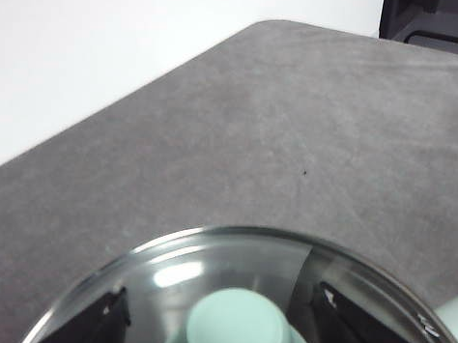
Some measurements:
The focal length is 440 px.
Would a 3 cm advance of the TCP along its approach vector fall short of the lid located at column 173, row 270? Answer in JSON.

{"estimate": true}

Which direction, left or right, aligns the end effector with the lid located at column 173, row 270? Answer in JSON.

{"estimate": "left"}

